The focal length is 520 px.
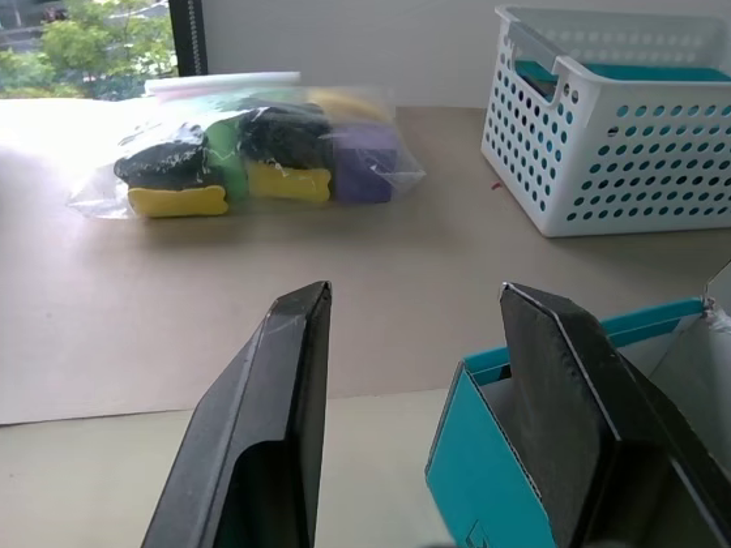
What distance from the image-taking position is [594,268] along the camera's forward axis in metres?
0.385

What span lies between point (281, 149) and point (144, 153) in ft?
0.316

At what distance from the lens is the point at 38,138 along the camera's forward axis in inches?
18.50

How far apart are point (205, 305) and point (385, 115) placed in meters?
0.224

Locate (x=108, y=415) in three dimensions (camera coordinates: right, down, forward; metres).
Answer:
(-0.129, 0.071, 0.257)

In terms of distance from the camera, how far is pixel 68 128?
488 millimetres

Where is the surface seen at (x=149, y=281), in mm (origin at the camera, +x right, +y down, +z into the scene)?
(-142, 5, 339)

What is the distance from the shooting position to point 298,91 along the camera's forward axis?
0.430 metres

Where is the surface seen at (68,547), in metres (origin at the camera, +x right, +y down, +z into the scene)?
(-0.120, 0.111, 0.206)

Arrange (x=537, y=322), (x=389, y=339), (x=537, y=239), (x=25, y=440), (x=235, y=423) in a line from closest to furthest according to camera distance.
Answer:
1. (x=235, y=423)
2. (x=537, y=322)
3. (x=25, y=440)
4. (x=389, y=339)
5. (x=537, y=239)

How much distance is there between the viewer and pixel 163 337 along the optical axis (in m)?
0.301

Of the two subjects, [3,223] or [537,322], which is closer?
[537,322]

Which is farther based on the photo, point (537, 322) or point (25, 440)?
point (25, 440)

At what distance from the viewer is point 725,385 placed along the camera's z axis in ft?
0.718

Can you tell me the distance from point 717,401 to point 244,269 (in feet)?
0.922

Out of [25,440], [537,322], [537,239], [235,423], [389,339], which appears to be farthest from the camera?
[537,239]

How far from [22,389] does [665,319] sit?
0.317 meters

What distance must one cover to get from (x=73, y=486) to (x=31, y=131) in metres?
0.386

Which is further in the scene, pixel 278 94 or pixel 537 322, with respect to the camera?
pixel 278 94

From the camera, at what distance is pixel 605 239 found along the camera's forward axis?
1.361 feet

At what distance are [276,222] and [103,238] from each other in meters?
0.124

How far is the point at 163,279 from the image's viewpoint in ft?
1.120

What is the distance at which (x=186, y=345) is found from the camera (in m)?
0.298
